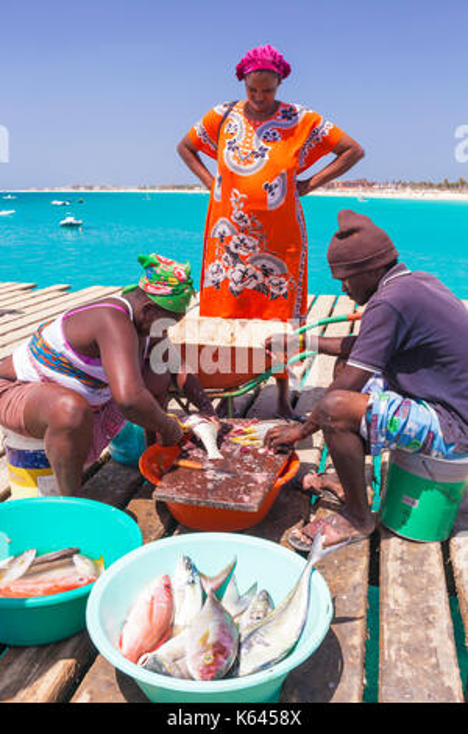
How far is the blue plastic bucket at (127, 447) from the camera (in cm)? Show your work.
Opposite edges: (136, 425), (119, 464)
True size ≈ 25.5 cm
Apparent size = √((136 − 119)² + (464 − 425)²) = 43 px
Focal length ≈ 530 px
Depth = focal length × true size / apparent size = 530 × 25.5 / 43 = 314.3 cm
